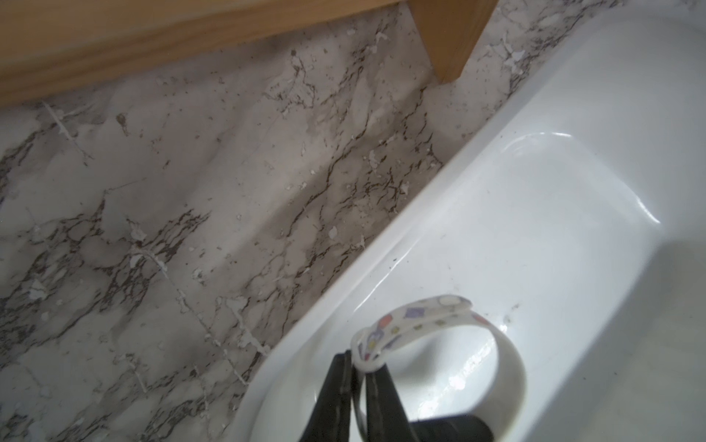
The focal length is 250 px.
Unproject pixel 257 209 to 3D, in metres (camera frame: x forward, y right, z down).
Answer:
(0.143, -0.057, -0.009)

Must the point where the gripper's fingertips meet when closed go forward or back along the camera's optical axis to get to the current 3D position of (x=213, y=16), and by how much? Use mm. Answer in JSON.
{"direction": "back", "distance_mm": 19}

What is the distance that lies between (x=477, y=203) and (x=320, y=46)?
13.5cm

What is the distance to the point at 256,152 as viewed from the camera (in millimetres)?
148

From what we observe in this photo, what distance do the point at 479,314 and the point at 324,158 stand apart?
0.400ft

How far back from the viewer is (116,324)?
0.130m

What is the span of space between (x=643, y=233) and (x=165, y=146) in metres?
0.284

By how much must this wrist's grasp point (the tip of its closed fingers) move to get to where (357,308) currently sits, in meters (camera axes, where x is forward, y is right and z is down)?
(0.037, 0.001, -0.009)

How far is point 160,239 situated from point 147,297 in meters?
0.029

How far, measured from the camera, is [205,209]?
14.1cm

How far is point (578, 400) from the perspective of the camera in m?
0.132

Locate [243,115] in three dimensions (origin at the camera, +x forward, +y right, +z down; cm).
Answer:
(15.1, -6.8, -6.2)

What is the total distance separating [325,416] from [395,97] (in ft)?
0.520

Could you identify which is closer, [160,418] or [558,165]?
[160,418]

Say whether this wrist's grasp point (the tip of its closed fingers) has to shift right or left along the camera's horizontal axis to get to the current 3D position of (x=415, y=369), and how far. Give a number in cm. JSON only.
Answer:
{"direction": "right", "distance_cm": 3.1}

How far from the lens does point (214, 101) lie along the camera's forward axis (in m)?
0.150

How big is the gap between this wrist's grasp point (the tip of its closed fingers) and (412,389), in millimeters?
53

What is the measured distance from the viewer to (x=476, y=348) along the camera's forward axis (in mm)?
133

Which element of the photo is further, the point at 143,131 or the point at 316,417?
the point at 143,131

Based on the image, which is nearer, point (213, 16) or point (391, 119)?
point (213, 16)

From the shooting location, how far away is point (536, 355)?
137mm

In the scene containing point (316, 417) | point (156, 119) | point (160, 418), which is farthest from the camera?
point (156, 119)

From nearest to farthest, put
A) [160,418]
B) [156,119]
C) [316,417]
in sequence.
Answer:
1. [316,417]
2. [160,418]
3. [156,119]

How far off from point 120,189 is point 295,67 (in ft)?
0.400

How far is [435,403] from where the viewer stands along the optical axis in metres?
0.129

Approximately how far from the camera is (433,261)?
0.138 m

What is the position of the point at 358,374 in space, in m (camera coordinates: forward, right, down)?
(0.084, 0.001, 0.047)
